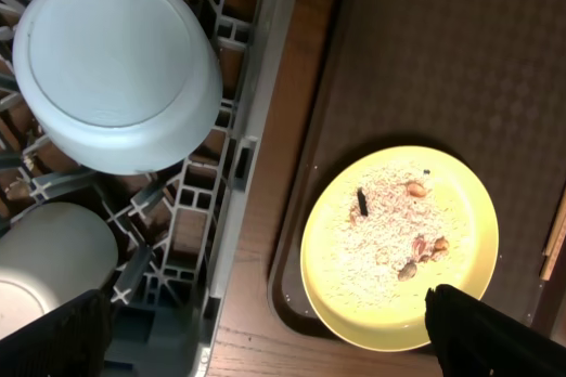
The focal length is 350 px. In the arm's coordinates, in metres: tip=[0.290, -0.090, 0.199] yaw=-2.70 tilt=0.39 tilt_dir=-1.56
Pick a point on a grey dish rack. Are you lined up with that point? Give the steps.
Grey dish rack: at (170, 209)
Where the gripper would land: (230, 221)
Offset right in the picture: about -0.041 m
Offset up in the picture: about -0.008 m (as if seen from straight overhead; perspective puts the point's pixel above the landing spot)
Picture right, in the arm's axes = (cos(yaw), sin(yaw)) = (cos(-2.70), sin(-2.70)) = (-0.904, -0.427)
Picture up, in the arm's axes = (-sin(yaw), cos(yaw)) = (0.427, -0.904)
Move = offset right * picture right + offset up * picture up = -0.041 * (-0.904, -0.427) + (-0.008) * (0.427, -0.904) = (0.034, 0.025) m
New position = tip + move = (0.290, -0.090) + (0.034, 0.025) = (0.324, -0.065) m
Distance to move = sqrt(0.034^2 + 0.025^2) = 0.042 m
Lined up (within 0.02 m)? 0.042 >= 0.02, so no
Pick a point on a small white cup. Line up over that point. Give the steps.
Small white cup: at (50, 261)
Where the gripper would land: (230, 221)
Offset right in the picture: about -0.103 m
Offset up in the picture: about -0.023 m
Picture right, in the arm's axes = (cos(yaw), sin(yaw)) = (cos(-2.70), sin(-2.70)) = (-0.904, -0.427)
Picture up, in the arm's axes = (-sin(yaw), cos(yaw)) = (0.427, -0.904)
Move = offset right * picture right + offset up * picture up = -0.103 * (-0.904, -0.427) + (-0.023) * (0.427, -0.904) = (0.083, 0.065) m
New position = tip + move = (0.290, -0.090) + (0.083, 0.065) = (0.373, -0.025) m
Distance to move = sqrt(0.083^2 + 0.065^2) = 0.105 m
Lined up before the move (within 0.02 m)? 0.105 >= 0.02, so no
